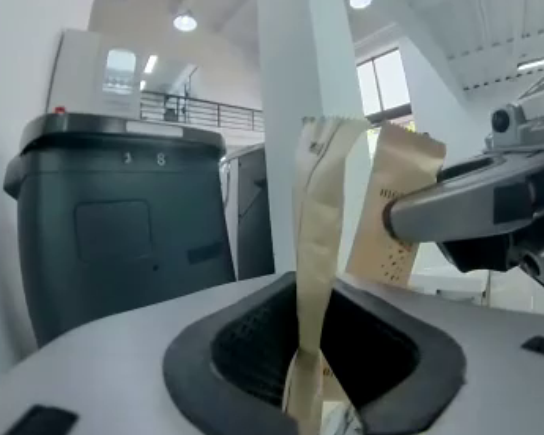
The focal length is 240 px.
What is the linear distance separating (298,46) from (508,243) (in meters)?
0.642

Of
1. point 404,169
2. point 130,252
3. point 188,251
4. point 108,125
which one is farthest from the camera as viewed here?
point 188,251

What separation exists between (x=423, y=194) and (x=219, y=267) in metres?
0.651

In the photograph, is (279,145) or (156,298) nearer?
(156,298)

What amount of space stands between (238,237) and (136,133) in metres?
0.723

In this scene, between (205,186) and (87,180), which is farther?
(205,186)

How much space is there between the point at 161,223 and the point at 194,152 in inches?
8.11

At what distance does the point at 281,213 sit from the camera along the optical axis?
27.14 inches

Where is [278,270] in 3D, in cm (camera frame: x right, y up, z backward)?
(1.8, -16.1, -74.1)

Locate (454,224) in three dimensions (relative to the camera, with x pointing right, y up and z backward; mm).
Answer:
(84, -8, -94)

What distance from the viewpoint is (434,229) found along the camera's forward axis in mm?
100

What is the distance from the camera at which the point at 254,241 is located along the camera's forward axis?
3.380ft

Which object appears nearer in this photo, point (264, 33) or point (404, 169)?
point (404, 169)

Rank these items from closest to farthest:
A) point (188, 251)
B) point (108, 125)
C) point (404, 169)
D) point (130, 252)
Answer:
point (404, 169) < point (108, 125) < point (130, 252) < point (188, 251)

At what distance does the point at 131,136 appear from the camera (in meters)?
0.460

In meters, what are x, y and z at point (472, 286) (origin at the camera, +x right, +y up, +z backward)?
(0.652, -0.272, -0.657)

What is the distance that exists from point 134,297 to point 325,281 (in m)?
0.555

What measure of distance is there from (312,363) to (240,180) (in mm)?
995

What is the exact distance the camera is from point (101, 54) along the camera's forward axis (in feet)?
3.814

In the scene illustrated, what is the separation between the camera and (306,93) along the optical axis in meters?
0.537

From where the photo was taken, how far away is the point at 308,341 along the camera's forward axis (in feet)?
0.347

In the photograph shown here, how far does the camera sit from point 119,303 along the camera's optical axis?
0.488 meters

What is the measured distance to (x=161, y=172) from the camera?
0.560 metres
